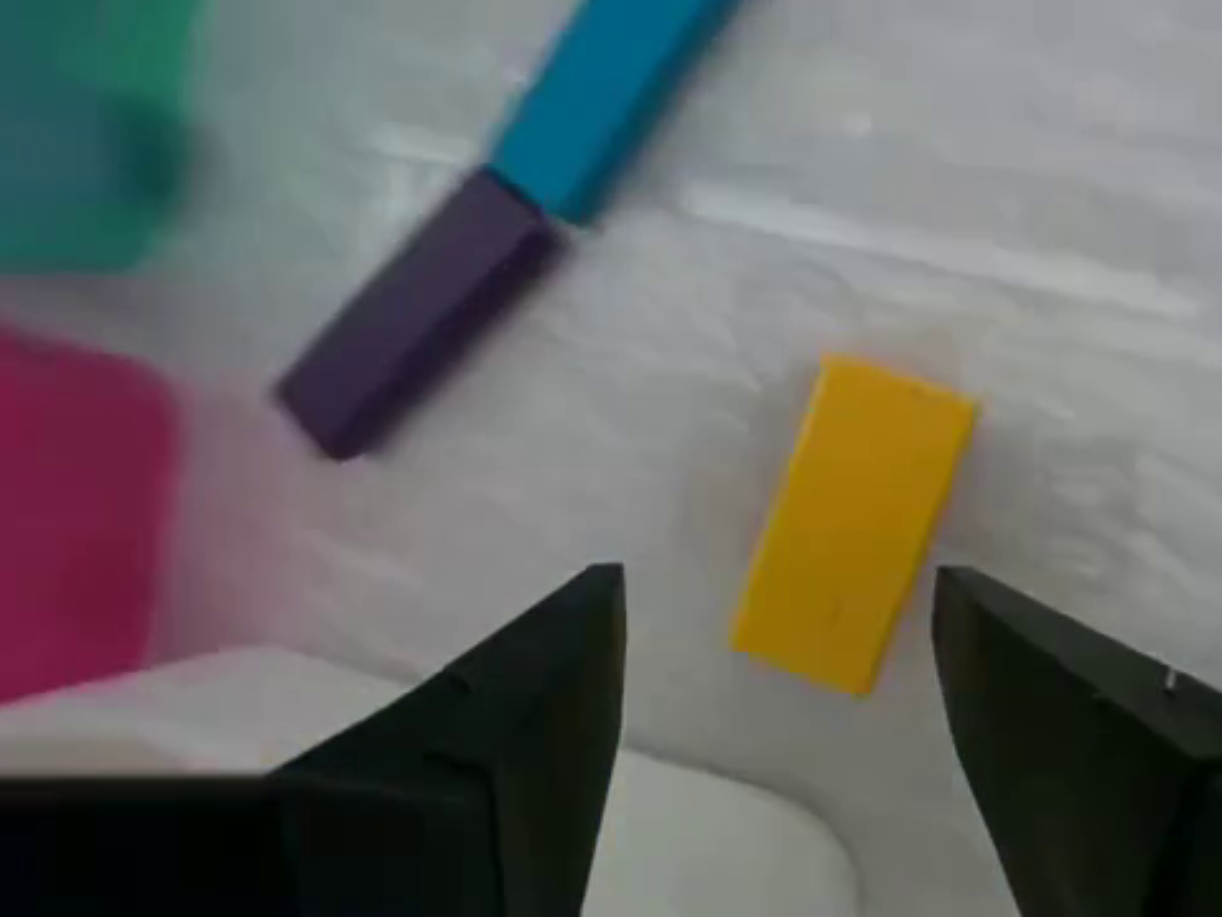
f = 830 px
Q1. Panning a tight window horizontally from the blue bar located at x=609, y=105 toward the purple bar located at x=416, y=314: is that a pan to the right or left?
A1. Left.

Q2. If the image were flipped so that up becomes down, which side of the purple bar located at x=416, y=314 would the blue bar located at x=609, y=105 be on, right or left?
A2. Right.

